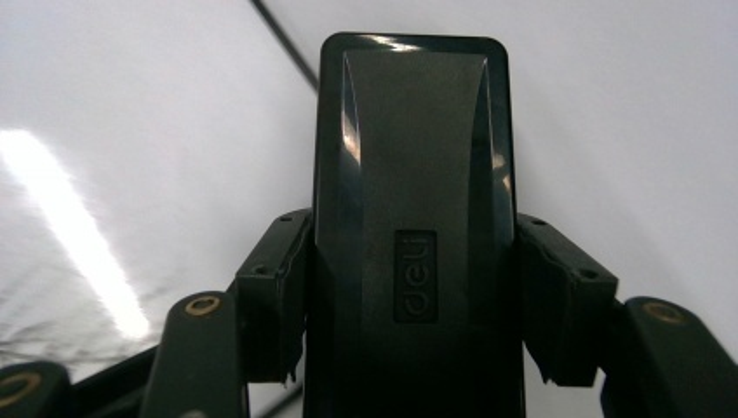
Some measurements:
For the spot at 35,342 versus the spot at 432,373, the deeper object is the spot at 35,342.
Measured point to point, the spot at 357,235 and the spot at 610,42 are 6in apart.
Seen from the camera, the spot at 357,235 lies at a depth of 3in.
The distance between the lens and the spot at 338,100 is 3in.
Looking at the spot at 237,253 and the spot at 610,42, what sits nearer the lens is the spot at 237,253.
